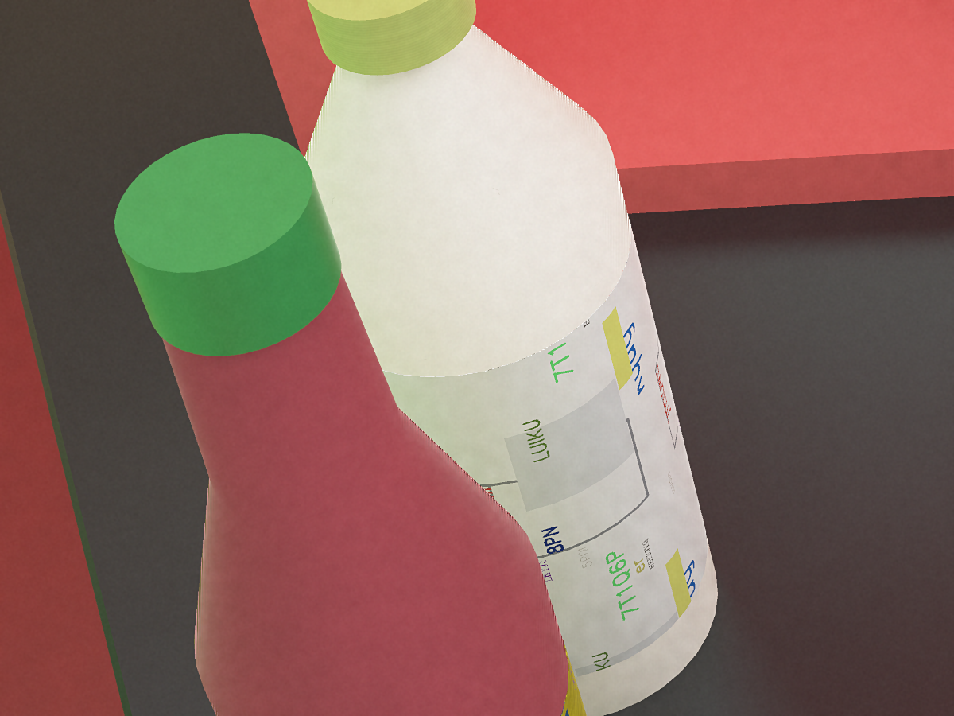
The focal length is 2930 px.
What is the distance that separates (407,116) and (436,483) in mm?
103

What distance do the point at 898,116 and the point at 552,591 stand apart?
18.9cm

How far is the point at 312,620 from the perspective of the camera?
0.460 meters

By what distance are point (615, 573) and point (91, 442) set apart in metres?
0.179

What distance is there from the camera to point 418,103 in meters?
0.545

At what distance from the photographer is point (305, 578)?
45.7 cm

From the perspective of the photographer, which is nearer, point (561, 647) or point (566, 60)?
point (561, 647)

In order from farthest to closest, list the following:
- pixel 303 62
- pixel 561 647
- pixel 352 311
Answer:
pixel 303 62
pixel 561 647
pixel 352 311

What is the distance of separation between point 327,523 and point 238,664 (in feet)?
0.113

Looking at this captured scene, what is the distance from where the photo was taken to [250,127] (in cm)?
81.6

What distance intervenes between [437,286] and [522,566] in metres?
0.087

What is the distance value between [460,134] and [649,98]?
0.730 ft

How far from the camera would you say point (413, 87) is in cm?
54.4

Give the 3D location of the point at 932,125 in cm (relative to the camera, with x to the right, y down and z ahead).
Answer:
(11.4, -5.8, 73.1)

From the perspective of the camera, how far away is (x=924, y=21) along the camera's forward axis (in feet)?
2.496

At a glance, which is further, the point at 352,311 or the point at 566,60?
the point at 566,60

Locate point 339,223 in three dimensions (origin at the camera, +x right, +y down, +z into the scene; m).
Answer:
(-0.026, -0.026, 0.559)

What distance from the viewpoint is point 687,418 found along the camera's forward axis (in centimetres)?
70.0

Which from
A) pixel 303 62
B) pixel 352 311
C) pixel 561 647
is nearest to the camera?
pixel 352 311

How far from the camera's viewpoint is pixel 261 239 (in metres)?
0.419

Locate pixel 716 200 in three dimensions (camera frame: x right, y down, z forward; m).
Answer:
(0.061, -0.040, 0.748)

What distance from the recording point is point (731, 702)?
2.088ft
